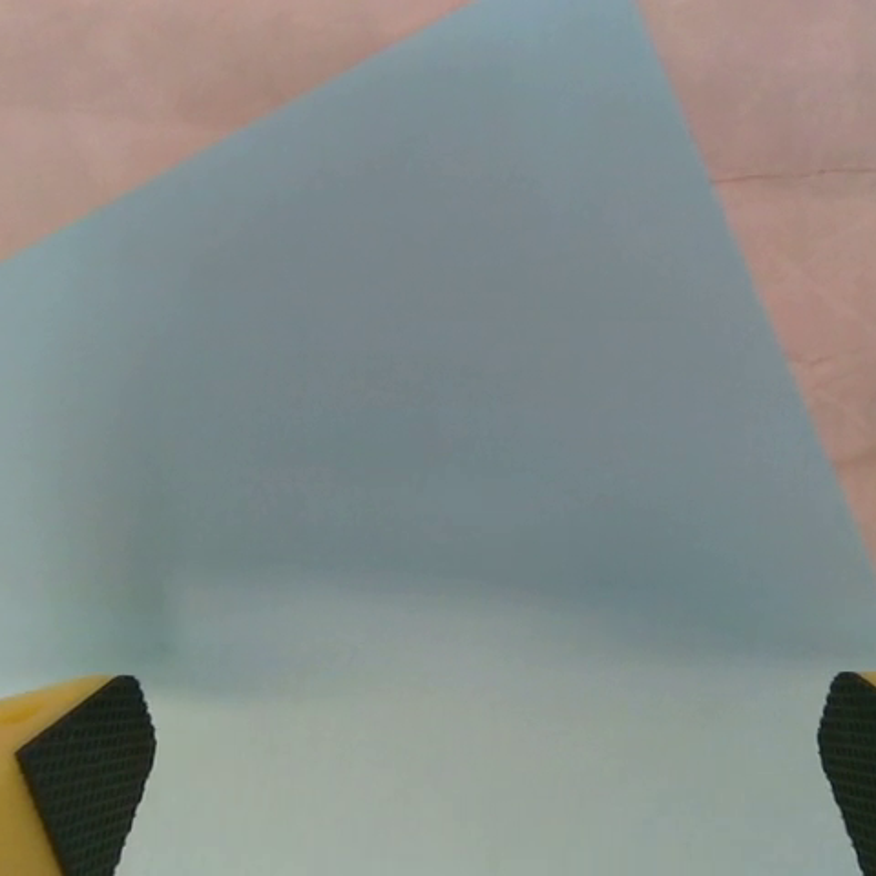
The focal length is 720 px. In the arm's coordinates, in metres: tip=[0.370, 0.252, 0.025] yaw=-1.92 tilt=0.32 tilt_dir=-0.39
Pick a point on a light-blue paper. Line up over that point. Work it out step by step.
Light-blue paper: at (415, 375)
Spot straight below the gripper: (482, 662)
Gap right in the image ≈ -0.008 m
Gap up in the image ≈ 0.044 m
Image right, in the arm's axes = (cos(yaw), sin(yaw)) = (cos(-1.92), sin(-1.92)) = (-0.342, -0.940)
Image up, in the arm's axes = (-sin(yaw), cos(yaw)) = (0.940, -0.342)
Move = gap right * image right + gap up * image up = -0.008 * (-0.342, -0.940) + 0.044 * (0.940, -0.342) = (0.044, -0.008) m
Goal = tip + move = (0.370, 0.252) + (0.044, -0.008) = (0.414, 0.244) m
Length of the move = sqrt(0.044^2 + (-0.008)^2) = 0.045 m
Already lined up (within 0.02 m)? 0.045 >= 0.02, so no
